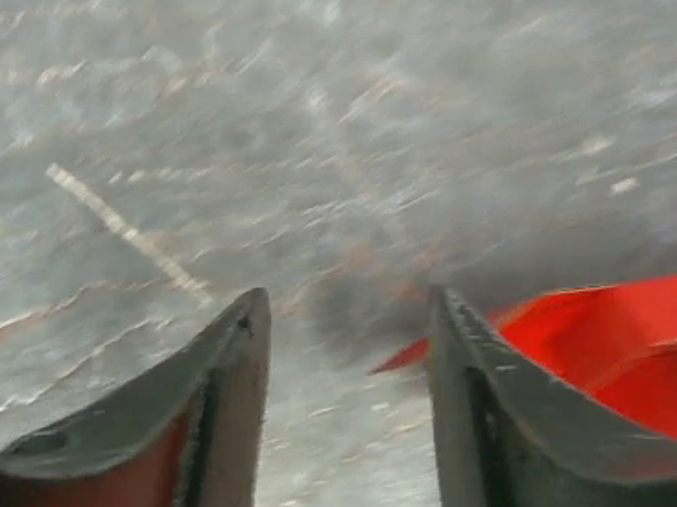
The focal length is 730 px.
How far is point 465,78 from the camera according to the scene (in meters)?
0.315

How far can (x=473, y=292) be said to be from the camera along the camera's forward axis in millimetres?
299

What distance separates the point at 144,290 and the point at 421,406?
0.371 feet

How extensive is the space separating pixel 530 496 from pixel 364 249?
21.8cm

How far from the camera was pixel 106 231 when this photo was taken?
0.243 metres

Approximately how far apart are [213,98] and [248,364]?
0.166 metres

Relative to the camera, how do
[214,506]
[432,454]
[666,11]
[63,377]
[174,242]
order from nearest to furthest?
1. [214,506]
2. [63,377]
3. [174,242]
4. [432,454]
5. [666,11]

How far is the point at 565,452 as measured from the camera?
7.0 centimetres

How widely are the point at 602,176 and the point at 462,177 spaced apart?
8.0 cm

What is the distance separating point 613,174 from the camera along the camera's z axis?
1.123 ft

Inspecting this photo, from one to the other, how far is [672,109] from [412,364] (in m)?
0.206

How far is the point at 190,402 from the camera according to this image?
0.296 feet

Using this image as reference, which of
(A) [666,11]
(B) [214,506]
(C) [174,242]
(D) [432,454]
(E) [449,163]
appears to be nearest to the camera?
(B) [214,506]

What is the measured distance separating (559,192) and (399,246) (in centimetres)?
8.9

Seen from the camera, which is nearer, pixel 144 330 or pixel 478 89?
pixel 144 330

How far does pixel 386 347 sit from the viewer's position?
0.915 ft

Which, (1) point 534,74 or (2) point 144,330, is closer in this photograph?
(2) point 144,330

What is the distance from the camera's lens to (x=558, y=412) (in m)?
0.086

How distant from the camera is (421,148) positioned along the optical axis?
0.982 feet

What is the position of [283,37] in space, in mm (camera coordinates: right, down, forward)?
(-22, -85, 281)

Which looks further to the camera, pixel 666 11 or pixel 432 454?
pixel 666 11

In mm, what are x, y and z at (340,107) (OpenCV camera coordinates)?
(1, -58, 287)

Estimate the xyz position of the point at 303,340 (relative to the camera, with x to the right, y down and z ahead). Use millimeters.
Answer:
(-13, 31, 266)
